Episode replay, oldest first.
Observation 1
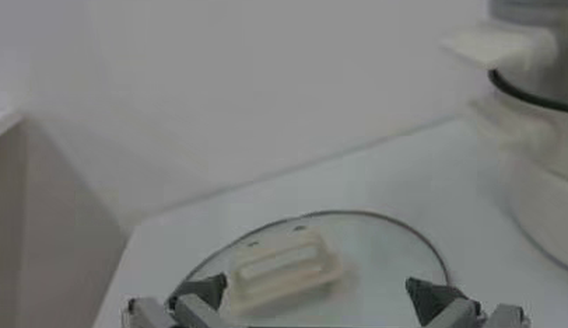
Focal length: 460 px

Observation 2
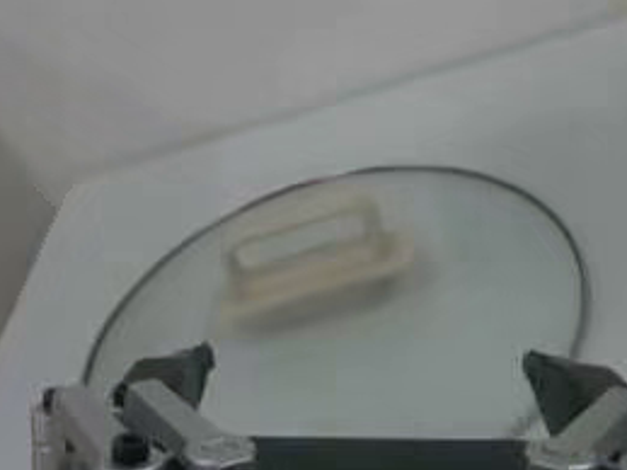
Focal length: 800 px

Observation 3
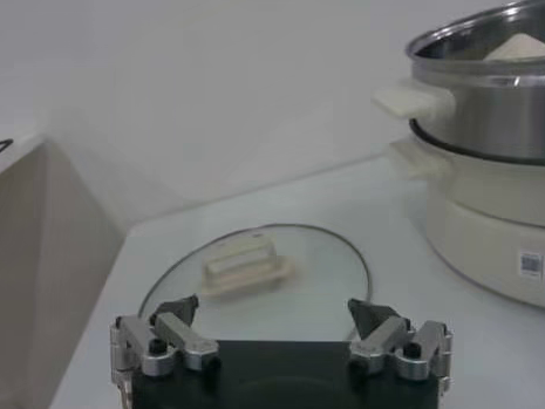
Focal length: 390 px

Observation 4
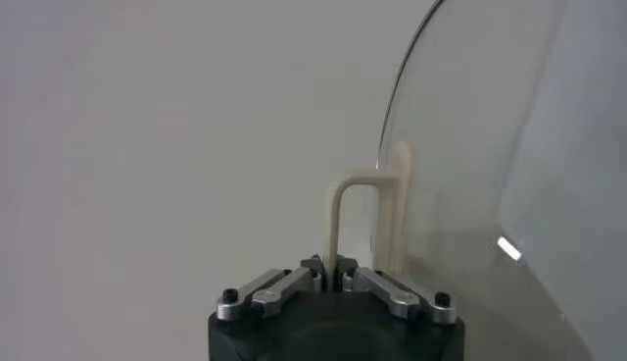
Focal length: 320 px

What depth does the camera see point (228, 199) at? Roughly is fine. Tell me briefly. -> That's 50 cm.
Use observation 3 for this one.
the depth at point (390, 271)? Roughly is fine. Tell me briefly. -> Roughly 44 cm from the viewpoint.
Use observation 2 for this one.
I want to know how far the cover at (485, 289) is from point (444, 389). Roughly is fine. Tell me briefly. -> Close to 7 cm.
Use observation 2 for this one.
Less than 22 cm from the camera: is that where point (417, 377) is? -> Nope
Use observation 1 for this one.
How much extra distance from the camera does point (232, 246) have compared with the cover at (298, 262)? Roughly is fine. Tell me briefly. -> Roughly 13 cm.
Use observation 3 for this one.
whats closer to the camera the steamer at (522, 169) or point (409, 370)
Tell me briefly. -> I'd say point (409, 370).
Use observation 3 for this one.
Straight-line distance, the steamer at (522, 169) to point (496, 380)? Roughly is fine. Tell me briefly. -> Roughly 16 cm.
